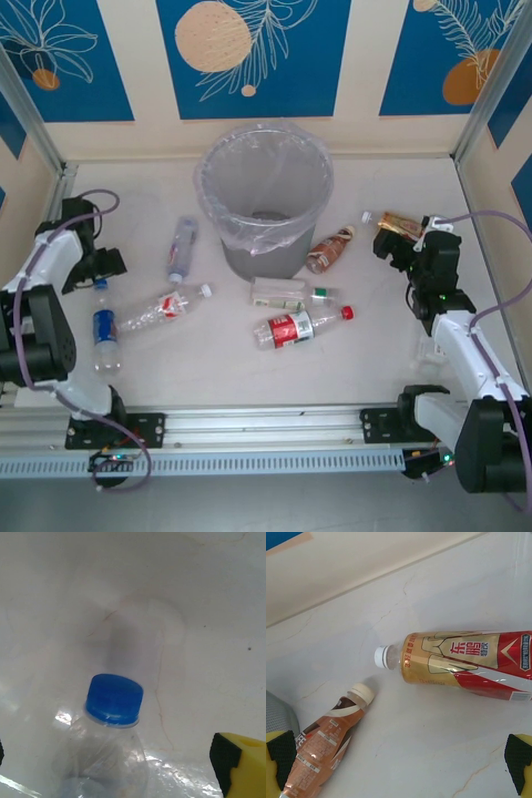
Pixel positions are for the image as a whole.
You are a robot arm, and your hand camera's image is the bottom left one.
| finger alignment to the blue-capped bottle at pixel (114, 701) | Right by 0.5 cm and up by 0.3 cm |
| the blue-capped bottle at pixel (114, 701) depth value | 11.5 cm |
